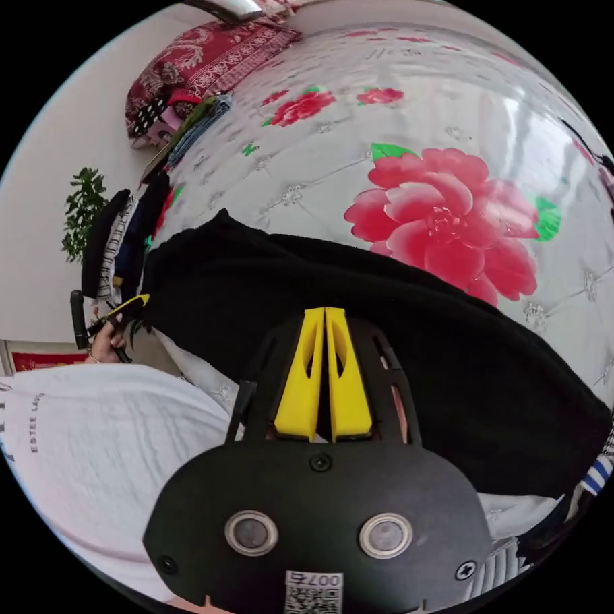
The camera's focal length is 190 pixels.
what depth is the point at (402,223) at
Approximately 0.165 metres
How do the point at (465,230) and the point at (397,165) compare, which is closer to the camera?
The point at (465,230)
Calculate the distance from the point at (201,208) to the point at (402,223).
Approximately 0.400 metres
